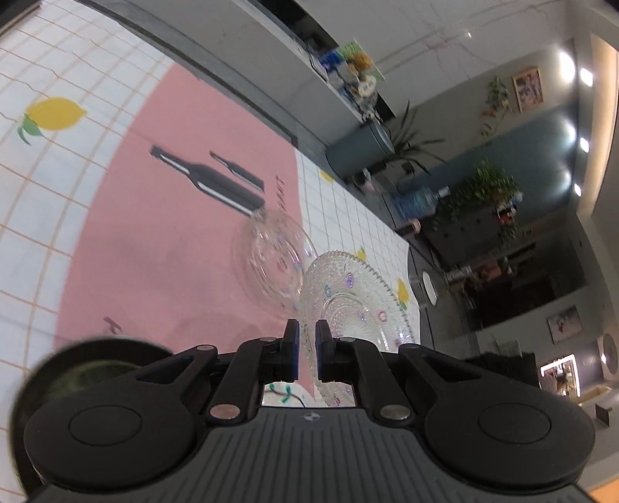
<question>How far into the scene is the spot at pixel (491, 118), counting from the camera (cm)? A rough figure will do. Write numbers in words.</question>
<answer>one hundred eighty-seven centimetres</answer>
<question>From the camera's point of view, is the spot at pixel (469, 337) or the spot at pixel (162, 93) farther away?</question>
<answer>the spot at pixel (469, 337)</answer>
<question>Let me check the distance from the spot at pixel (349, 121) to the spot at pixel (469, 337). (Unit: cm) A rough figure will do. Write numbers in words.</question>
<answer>three hundred fifty-two centimetres</answer>
